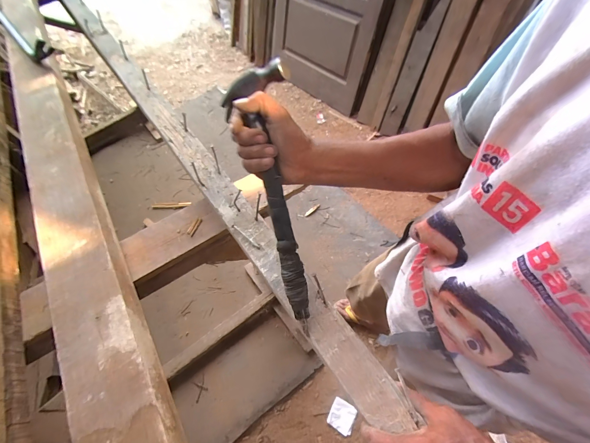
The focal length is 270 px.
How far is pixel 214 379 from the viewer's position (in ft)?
3.469

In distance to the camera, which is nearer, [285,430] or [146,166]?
[285,430]

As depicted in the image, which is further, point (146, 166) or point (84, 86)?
point (84, 86)

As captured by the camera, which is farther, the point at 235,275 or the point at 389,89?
the point at 389,89

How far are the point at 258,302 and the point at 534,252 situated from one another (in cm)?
107.0

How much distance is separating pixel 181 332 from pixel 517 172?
48.95 inches

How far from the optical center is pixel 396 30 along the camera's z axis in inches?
49.89

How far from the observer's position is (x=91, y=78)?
2.166 meters

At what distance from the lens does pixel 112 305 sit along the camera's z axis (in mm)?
443

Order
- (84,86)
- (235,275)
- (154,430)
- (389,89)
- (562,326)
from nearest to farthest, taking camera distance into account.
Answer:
(562,326) → (154,430) → (235,275) → (389,89) → (84,86)

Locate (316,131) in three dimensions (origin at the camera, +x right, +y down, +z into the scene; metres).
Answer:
(0.146, -0.605, 1.790)

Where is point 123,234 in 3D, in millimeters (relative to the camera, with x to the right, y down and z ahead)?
(-887, 70, 1374)

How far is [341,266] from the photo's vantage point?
1.305 metres

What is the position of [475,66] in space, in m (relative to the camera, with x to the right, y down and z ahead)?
(0.802, -0.687, 1.181)

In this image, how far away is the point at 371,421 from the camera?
0.318 meters

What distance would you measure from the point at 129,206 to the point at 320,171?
1.453 meters

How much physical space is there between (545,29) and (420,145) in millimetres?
159

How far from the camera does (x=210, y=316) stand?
1188 millimetres

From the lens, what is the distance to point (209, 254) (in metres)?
0.627

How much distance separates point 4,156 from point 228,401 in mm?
1035

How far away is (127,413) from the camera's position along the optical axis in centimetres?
37.0

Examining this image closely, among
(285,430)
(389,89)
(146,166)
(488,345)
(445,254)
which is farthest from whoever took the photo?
(146,166)

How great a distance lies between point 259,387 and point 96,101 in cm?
226.8
